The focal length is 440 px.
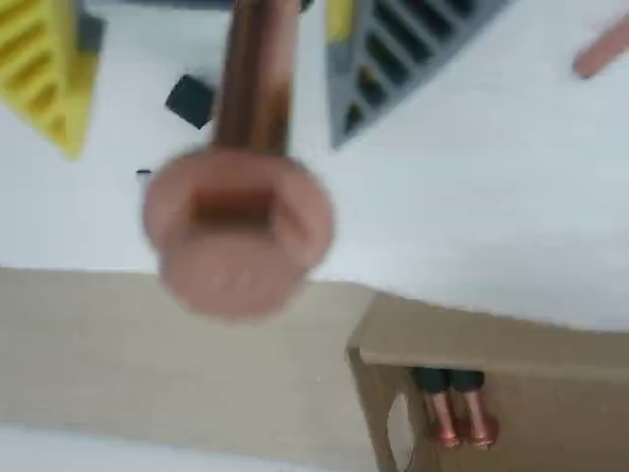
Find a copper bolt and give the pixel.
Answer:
[254, 88]

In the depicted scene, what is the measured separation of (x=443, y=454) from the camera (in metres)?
0.282

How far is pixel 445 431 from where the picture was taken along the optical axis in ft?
0.855
